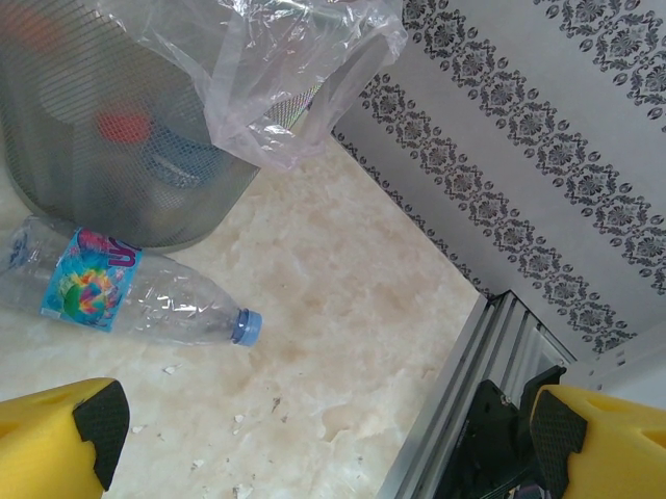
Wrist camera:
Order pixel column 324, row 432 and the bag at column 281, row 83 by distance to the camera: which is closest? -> The bag at column 281, row 83, it seems.
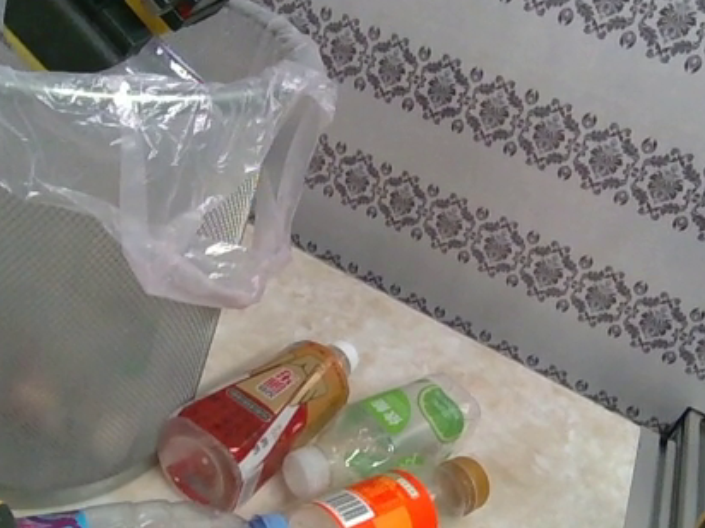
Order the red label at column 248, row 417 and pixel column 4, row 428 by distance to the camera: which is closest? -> Pixel column 4, row 428, it seems.
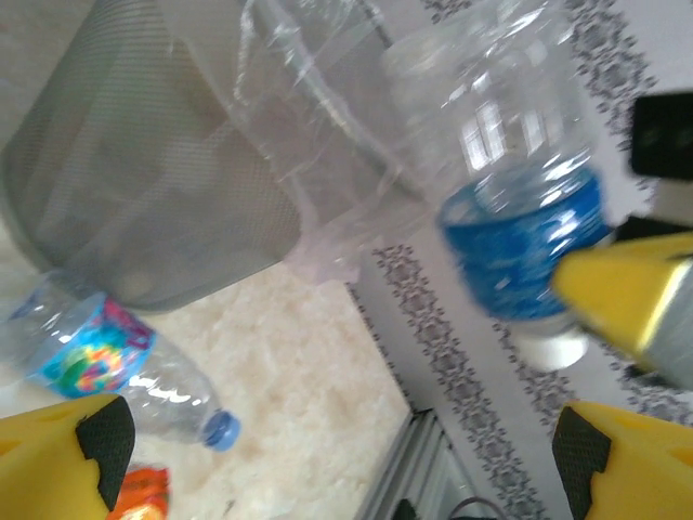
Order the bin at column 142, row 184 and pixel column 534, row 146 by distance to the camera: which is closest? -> Pixel column 534, row 146, it seems.
